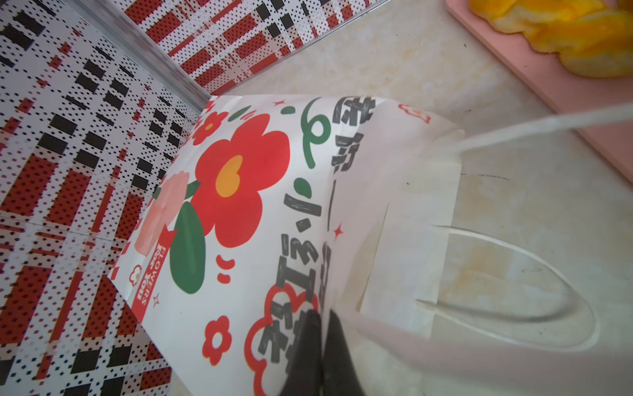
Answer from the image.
quick check: the spot at pixel [170, 14] or the flat pink rectangular tray at [564, 89] closer to cam? -> The flat pink rectangular tray at [564, 89] is closer to the camera.
quick q: the spot at pixel [488, 322] farther from cam than the spot at pixel [204, 103]? Yes or no? -> no
what is distance of the spot at pixel [554, 230] to the camera
Answer in cm. A rough figure will do. -> That's 18 cm.
How far is the spot at pixel [537, 210] from me, looking through this camera, in cm? A rough figure will do. -> About 18 cm from the camera.
